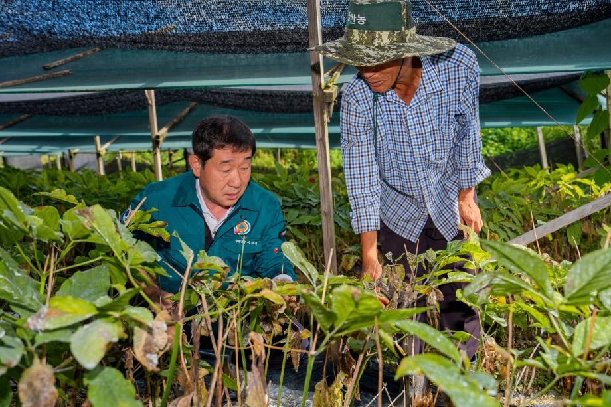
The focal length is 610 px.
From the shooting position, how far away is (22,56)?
3.50 meters

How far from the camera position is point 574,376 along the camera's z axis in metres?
1.87

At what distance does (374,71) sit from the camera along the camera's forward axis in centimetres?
180

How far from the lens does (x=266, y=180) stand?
3.69 m

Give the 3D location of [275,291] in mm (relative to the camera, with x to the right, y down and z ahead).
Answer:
(-45, 132, 912)

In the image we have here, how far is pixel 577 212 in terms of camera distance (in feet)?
7.35

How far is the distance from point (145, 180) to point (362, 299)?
3.23 meters

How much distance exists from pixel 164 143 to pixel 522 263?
7058 mm

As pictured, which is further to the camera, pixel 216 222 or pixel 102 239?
pixel 216 222

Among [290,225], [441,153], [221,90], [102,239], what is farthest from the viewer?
[221,90]

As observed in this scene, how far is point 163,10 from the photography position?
2.94 m

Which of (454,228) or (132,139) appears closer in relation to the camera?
(454,228)

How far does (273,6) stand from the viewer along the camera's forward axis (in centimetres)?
288

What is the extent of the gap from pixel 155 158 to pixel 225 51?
1613mm

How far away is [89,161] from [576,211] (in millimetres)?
16039

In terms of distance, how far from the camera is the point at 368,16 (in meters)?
1.82

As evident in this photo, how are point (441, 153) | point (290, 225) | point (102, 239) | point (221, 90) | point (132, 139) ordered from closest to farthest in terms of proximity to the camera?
point (102, 239)
point (441, 153)
point (290, 225)
point (221, 90)
point (132, 139)

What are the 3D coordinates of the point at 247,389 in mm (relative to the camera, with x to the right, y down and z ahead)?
(-74, 235, 769)

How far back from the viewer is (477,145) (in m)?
2.04

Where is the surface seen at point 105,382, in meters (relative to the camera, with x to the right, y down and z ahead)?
(-0.22, 0.20, 0.68)

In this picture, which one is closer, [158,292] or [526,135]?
[158,292]

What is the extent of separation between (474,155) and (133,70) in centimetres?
213

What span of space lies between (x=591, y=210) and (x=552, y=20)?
0.99 m
